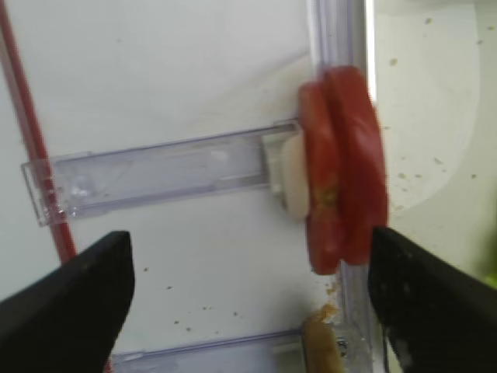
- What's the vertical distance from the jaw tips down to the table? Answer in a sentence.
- The tips are 10.4 cm up.
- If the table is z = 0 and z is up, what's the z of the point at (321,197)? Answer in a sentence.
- It's 5.2 cm up.
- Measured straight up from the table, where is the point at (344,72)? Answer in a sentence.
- It's 4.1 cm up.
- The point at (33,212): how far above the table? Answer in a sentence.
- It's 0.0 cm up.
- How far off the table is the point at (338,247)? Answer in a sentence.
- It's 5.6 cm up.
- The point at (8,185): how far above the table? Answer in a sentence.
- Its height is 0.0 cm.
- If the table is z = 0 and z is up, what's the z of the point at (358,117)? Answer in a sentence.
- Its height is 5.8 cm.
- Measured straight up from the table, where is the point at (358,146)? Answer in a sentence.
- It's 6.0 cm up.
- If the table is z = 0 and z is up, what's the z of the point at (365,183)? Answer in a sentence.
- It's 6.1 cm up.
